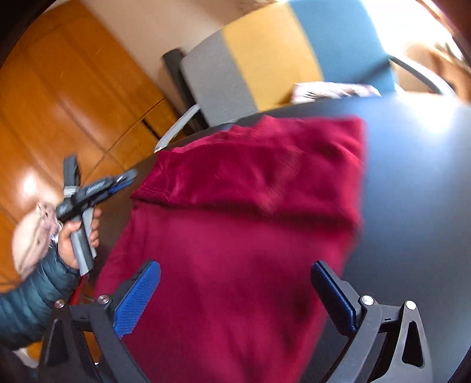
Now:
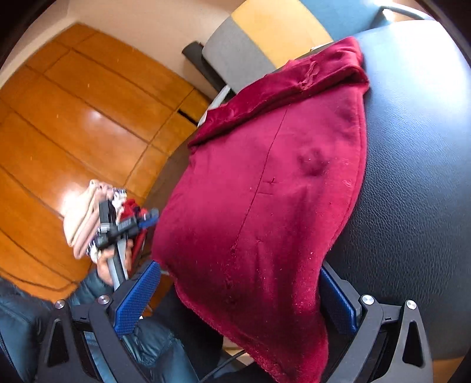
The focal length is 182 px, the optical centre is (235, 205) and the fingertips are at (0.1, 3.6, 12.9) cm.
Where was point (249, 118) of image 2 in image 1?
[196, 207]
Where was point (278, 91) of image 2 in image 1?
[232, 195]
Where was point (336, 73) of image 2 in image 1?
[318, 209]
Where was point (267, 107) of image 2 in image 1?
[217, 207]
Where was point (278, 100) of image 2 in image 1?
[231, 207]
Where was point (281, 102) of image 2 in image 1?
[236, 211]
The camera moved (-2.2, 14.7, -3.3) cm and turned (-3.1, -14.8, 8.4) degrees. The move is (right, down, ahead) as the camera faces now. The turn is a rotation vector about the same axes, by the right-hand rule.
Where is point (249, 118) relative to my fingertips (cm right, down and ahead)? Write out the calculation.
Match in image 1: (196, 207)
Lens distortion: too large to triangulate
Depth by eye ≈ 28.9 cm
Right of the camera ≈ 2.5 cm
Down from the camera ≈ -15.0 cm
Offset = (right, down, depth) − fingertips = (2.5, -15.0, 28.9) − (0.1, 3.6, 12.9) = (2.4, -18.6, 16.0) cm
Between the fingers? no
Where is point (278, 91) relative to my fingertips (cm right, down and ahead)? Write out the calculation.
Match in image 1: (232, 195)
Lens distortion: too large to triangulate
Depth by eye ≈ 23.2 cm
Right of the camera ≈ 6.6 cm
Down from the camera ≈ -17.3 cm
Offset = (right, down, depth) − fingertips = (6.6, -17.3, 23.2) − (0.1, 3.6, 12.9) = (6.5, -20.9, 10.3) cm
Between the fingers? no
